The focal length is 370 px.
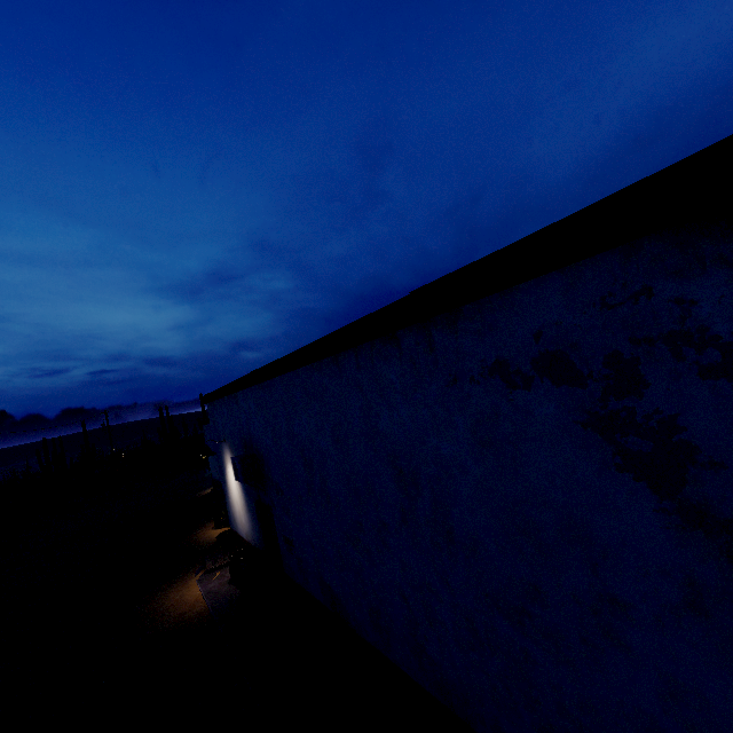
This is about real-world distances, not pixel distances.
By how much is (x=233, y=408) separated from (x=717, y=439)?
9.08 metres

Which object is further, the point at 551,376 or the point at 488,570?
the point at 488,570

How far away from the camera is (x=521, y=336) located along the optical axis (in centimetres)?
259

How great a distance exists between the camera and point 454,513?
3404 millimetres

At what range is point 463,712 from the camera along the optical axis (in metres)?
3.72

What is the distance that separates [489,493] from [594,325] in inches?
62.0

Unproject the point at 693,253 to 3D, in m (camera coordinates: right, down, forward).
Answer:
(1.60, -0.55, 1.79)

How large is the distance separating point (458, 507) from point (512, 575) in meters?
0.65

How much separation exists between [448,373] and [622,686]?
2374 mm

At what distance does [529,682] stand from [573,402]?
7.92 ft

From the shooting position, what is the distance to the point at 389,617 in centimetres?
460

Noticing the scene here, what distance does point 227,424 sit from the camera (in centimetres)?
1002

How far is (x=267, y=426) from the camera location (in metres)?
7.34

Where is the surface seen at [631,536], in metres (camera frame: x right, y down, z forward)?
(1.60, 1.02, 2.21)

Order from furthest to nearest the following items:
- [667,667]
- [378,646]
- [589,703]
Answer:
[378,646]
[589,703]
[667,667]

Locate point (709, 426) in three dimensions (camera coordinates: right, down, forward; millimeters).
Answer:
(1723, 302, 1841)

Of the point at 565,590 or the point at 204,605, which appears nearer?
the point at 565,590

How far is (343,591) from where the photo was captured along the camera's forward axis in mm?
5602

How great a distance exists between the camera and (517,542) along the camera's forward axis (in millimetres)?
2883

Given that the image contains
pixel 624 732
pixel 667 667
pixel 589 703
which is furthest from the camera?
pixel 589 703

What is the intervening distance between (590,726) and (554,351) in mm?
2692

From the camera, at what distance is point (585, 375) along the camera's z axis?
2.28m

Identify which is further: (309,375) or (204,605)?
(204,605)
